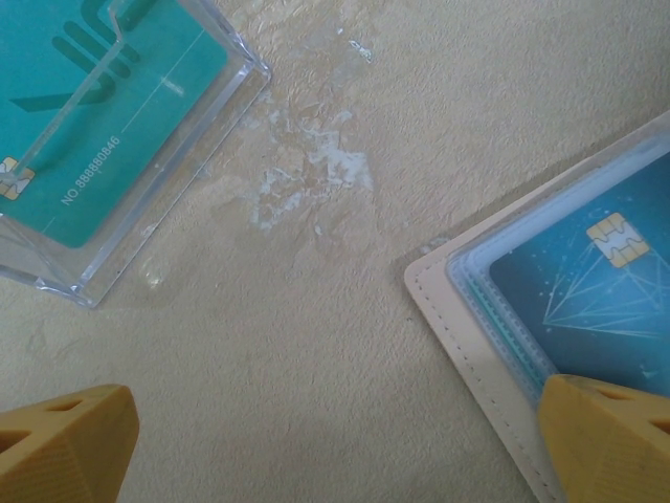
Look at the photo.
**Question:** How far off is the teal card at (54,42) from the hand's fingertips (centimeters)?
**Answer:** Roughly 12.8 centimetres.

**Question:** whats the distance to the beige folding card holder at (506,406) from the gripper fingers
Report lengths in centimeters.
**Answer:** Roughly 4.3 centimetres.

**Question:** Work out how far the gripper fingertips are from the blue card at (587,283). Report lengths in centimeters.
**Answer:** Roughly 6.5 centimetres.

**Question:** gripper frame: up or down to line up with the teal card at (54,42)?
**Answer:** Up.

